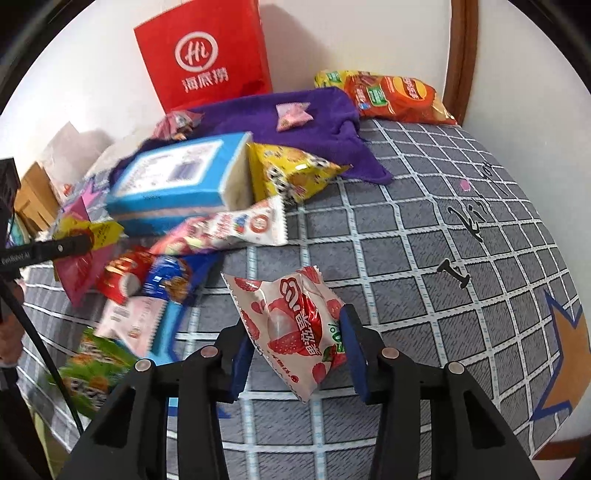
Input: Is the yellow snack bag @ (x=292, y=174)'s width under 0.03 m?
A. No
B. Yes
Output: A. No
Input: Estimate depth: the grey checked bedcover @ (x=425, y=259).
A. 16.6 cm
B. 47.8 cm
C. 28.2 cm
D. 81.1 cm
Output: A. 16.6 cm
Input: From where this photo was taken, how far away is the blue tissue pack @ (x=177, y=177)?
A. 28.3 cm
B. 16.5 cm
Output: B. 16.5 cm
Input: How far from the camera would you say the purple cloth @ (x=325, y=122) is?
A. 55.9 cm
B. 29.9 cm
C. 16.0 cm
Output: B. 29.9 cm
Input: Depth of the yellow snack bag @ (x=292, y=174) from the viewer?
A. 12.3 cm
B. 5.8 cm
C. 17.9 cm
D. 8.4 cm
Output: C. 17.9 cm
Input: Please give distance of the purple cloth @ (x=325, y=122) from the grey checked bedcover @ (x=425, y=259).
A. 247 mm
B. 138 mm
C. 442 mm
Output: A. 247 mm
